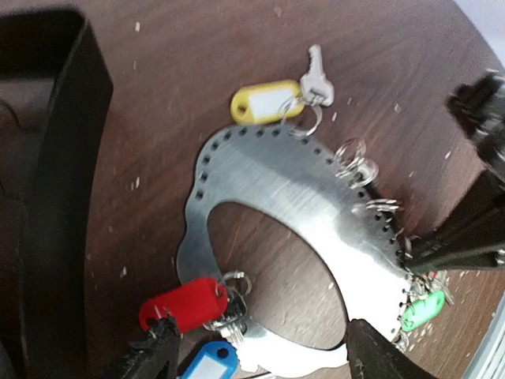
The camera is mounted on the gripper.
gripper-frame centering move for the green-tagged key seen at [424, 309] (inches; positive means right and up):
4.8, -2.3
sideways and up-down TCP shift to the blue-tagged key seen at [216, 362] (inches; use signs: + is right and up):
-0.9, -1.6
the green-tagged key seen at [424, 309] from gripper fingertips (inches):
5.6
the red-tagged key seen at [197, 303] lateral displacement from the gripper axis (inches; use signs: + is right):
-1.3
